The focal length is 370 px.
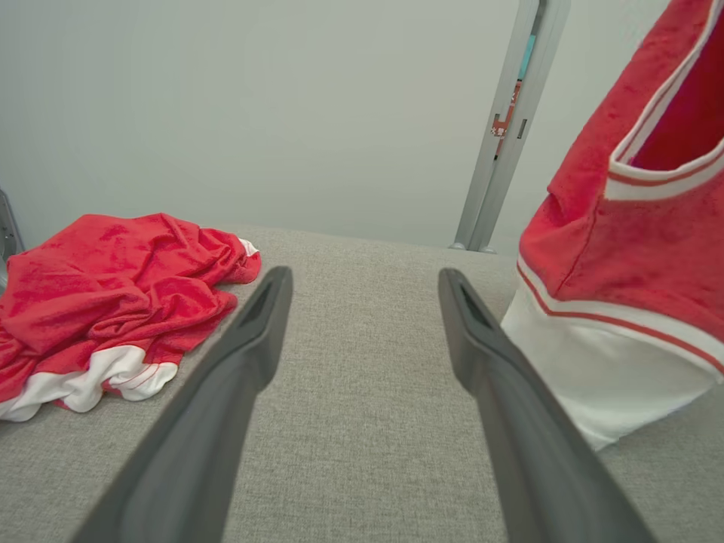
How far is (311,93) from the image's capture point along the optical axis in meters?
0.630

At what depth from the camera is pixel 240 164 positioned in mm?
694

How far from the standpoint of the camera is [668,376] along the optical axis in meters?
0.195

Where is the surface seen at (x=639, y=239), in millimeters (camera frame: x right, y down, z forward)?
(137, -16, 182)

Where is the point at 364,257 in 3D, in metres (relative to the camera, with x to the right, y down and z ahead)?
(0.003, -0.016, 0.406)

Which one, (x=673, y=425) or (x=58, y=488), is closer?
(x=58, y=488)

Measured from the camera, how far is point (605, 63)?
0.600 meters

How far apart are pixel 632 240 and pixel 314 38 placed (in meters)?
0.587

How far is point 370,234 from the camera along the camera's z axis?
0.766 metres

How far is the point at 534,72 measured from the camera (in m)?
0.611

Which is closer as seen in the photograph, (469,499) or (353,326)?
(469,499)

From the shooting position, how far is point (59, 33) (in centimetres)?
57.8

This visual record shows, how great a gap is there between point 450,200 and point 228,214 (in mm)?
452

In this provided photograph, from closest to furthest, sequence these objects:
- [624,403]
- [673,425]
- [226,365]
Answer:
[226,365], [624,403], [673,425]

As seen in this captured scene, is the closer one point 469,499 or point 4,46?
point 469,499

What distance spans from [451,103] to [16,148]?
2.774 feet

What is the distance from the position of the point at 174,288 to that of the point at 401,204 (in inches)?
20.86

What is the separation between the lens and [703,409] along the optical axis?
0.271 m

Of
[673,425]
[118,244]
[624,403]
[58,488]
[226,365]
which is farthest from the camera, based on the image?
[118,244]

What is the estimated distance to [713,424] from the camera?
260mm

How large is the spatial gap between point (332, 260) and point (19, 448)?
0.274m

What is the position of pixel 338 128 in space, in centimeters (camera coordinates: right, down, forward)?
(-4.2, -26.1, 65.9)

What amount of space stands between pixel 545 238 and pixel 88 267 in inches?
12.55
